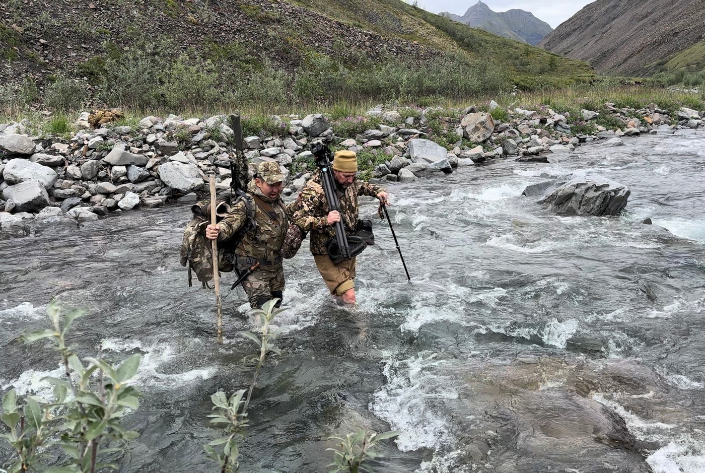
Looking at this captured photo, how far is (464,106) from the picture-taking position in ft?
80.0

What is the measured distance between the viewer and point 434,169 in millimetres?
16625

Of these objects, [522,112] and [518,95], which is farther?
[518,95]

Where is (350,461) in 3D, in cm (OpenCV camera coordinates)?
(-1, 112, 249)

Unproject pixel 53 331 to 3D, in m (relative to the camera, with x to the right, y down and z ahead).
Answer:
(-1.05, 0.33, 1.76)

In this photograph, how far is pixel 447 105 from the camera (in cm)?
2439

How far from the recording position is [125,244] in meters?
10.5

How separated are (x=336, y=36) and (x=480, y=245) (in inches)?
1464

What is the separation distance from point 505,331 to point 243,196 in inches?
144

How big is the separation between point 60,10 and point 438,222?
29.5 m

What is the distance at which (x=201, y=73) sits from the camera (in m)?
22.4

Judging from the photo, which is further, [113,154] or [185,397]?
[113,154]

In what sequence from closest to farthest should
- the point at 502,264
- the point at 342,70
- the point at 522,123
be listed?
the point at 502,264
the point at 522,123
the point at 342,70

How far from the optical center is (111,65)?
88.2 ft

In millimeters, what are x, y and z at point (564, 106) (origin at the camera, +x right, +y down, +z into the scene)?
(10523, -6481, 24922)

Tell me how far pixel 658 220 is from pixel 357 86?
18457mm

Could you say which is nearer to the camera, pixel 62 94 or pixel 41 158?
pixel 41 158

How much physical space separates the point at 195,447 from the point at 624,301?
5833mm

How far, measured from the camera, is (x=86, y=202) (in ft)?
43.7

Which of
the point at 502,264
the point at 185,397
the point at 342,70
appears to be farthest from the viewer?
the point at 342,70

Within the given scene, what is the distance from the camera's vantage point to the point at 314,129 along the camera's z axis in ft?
58.6

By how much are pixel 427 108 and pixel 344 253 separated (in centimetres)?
1864

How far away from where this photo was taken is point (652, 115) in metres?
26.2
